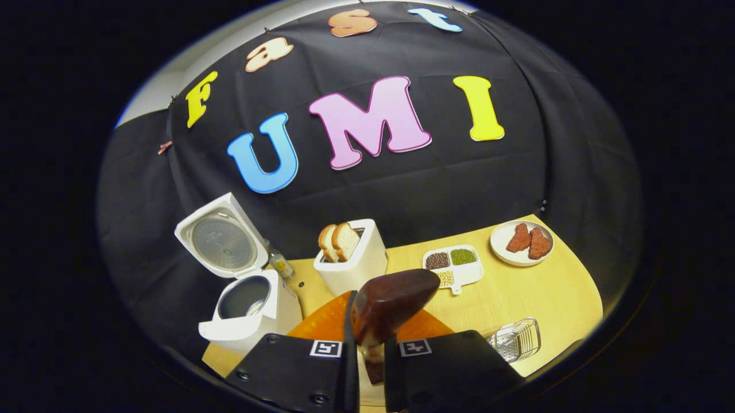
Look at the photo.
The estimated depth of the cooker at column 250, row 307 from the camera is 15 in.
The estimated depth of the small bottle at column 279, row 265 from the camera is 23 in.
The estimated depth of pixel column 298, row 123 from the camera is 22 in.
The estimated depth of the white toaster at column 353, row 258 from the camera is 15 in.
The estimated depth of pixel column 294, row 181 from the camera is 26 in.
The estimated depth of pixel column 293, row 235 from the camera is 29 in.
